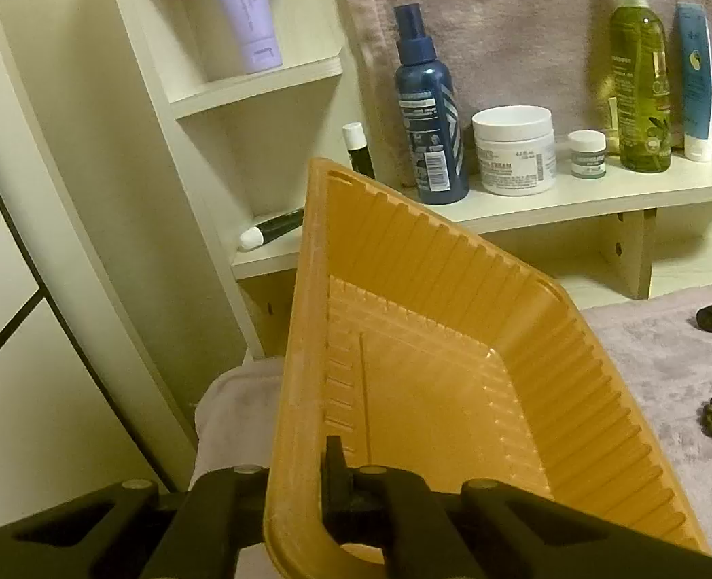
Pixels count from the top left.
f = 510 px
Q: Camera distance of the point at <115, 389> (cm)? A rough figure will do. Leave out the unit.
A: 51
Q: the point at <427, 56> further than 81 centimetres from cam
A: No.
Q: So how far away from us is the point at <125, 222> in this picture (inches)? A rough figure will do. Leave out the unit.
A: 18
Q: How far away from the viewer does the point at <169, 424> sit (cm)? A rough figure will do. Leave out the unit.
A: 54
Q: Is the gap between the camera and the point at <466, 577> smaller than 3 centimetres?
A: No.
